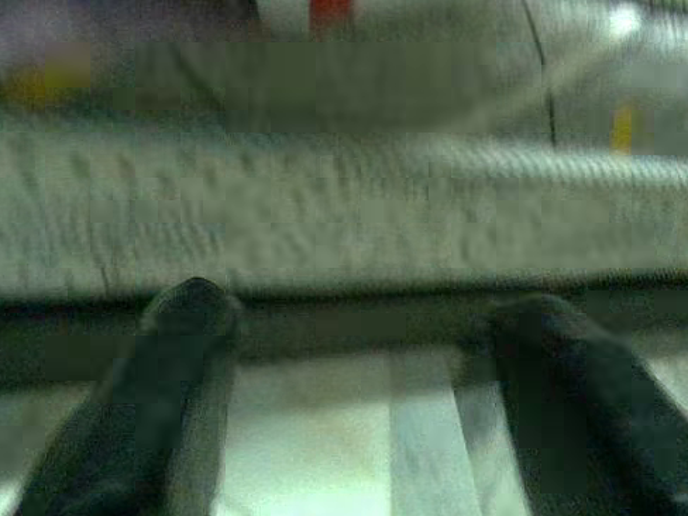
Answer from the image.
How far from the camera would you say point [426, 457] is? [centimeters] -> 60.2 centimeters.
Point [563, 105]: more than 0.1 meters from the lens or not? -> Yes.
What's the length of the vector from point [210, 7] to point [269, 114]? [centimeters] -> 4.2 centimeters.
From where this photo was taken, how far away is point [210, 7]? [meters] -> 0.157 meters.
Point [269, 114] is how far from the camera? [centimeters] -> 19.2 centimeters.
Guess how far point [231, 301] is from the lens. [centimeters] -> 9.3 centimeters.
